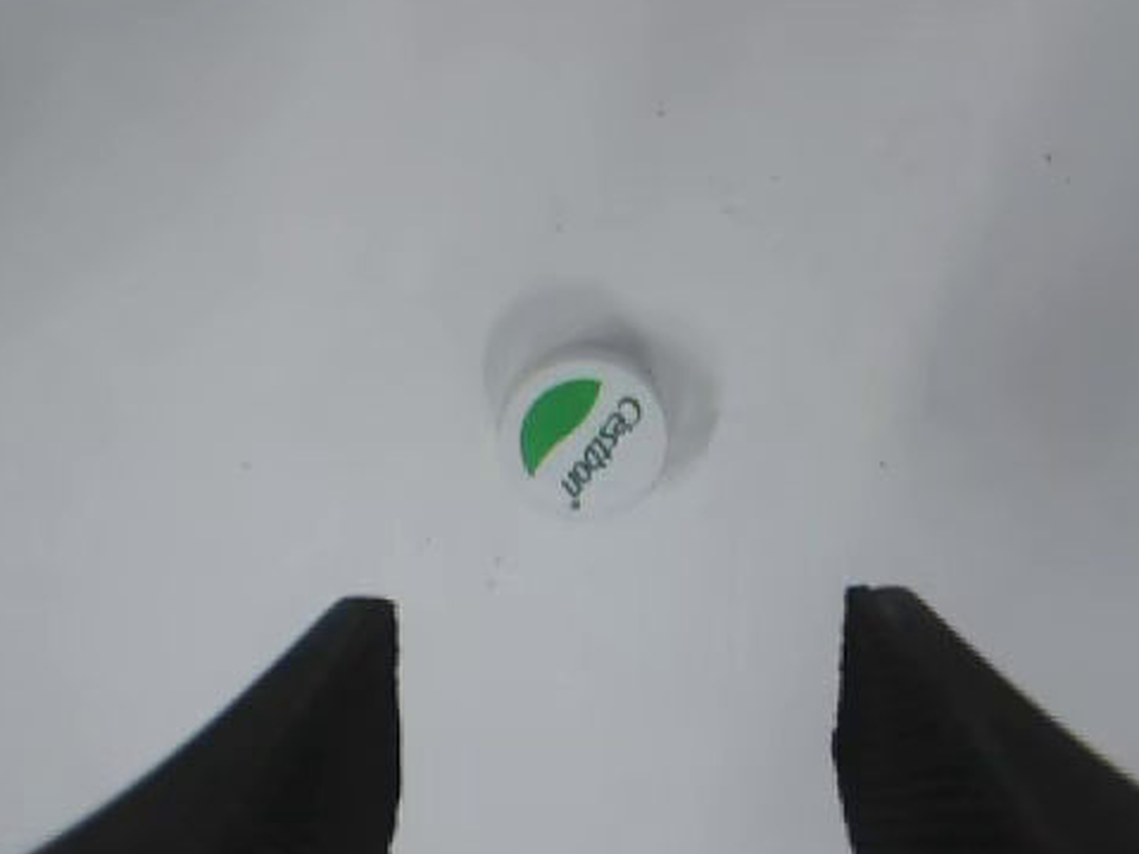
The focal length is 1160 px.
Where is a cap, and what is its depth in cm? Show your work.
Location: (581, 441)
Edges: (547, 361), (627, 501)
Size in pixels = √((627 − 547)² + (501 − 361)²) = 161 px
Physical size ≈ 2.8 cm
Distance = focal length × physical size / size in pixels = 1160 × 2.8 / 161 = 20.2 cm
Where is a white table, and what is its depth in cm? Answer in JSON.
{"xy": [1109, 222], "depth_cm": 20.4}
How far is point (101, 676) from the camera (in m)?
0.222
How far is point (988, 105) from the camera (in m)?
0.198
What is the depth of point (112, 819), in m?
0.079
